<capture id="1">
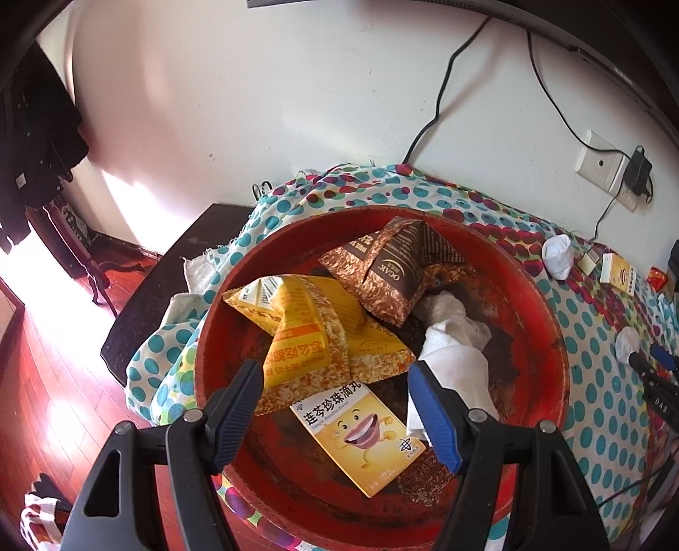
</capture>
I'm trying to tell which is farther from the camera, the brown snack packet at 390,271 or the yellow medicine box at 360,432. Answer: Probably the brown snack packet.
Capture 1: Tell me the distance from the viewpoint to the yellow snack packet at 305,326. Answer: Looks like 0.160 metres.
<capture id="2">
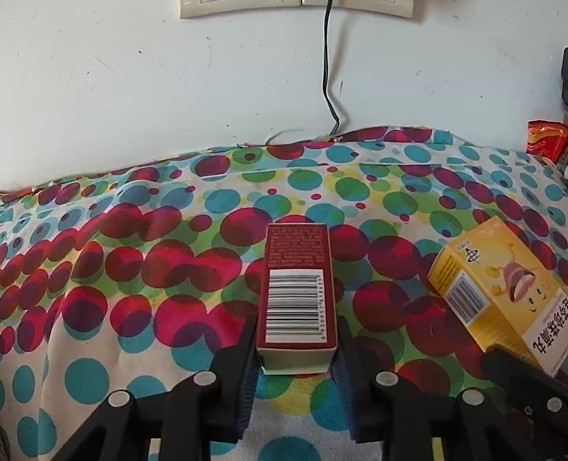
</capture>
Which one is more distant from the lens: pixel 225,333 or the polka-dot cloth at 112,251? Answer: The polka-dot cloth at 112,251 is farther.
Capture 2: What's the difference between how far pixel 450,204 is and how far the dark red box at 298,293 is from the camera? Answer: My estimate is 0.083 metres.
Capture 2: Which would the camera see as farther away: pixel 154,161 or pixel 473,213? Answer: Pixel 154,161 is farther.
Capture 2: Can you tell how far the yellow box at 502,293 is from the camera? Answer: Depth: 0.103 metres.
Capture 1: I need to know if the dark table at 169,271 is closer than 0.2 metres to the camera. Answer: Nope
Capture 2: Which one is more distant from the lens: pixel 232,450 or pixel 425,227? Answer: I think pixel 425,227.
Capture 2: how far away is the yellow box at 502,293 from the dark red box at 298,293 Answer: Around 0.096 metres, point to point.
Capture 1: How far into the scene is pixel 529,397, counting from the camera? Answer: It's roughly 0.185 metres from the lens.
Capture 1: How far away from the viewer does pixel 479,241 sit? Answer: I'd estimate 0.265 metres.
